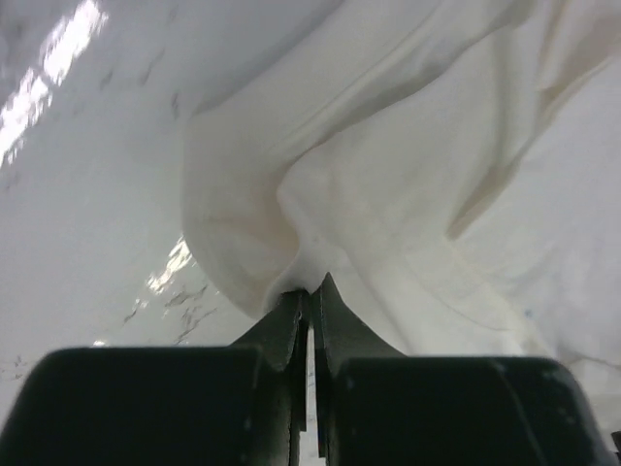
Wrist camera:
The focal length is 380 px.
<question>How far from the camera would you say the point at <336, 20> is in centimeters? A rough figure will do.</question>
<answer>~14 centimetres.</answer>
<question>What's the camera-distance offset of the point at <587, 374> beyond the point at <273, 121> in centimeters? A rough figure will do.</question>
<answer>~21 centimetres.</answer>
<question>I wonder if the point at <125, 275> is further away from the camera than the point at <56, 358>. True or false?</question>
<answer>True.</answer>
